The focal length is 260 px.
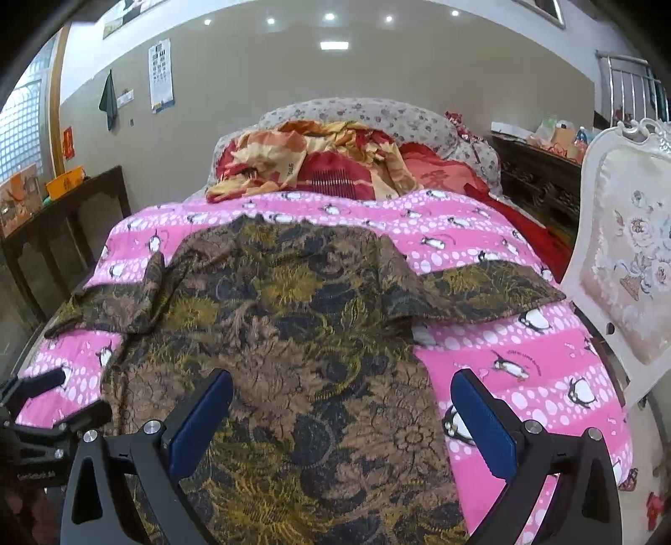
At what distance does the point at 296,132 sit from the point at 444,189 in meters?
0.577

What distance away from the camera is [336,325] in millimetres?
334

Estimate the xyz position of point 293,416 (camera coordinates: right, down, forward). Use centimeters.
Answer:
(-4.3, 11.7, 23.1)

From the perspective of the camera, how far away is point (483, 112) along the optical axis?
988mm

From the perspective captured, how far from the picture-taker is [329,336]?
0.320 meters

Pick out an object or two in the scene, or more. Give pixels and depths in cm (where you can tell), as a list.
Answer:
- dark dresser [541,176]: 81.5 cm
- dark wooden side table [62,218]
- white upholstered chair [629,268]

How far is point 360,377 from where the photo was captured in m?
0.261

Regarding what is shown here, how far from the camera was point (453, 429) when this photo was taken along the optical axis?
21.0 centimetres

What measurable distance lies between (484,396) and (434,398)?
160mm

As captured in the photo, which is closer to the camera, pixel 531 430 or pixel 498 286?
pixel 531 430

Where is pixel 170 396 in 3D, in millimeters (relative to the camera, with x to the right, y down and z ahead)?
(-193, 116, 237)

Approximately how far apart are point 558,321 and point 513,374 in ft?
0.478

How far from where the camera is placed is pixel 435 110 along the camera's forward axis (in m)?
1.013

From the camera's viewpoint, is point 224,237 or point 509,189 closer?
point 224,237

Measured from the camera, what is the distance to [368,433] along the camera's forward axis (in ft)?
0.700

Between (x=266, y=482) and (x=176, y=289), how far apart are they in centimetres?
34.0

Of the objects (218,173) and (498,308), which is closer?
(498,308)

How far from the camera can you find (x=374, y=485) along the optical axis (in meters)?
0.173
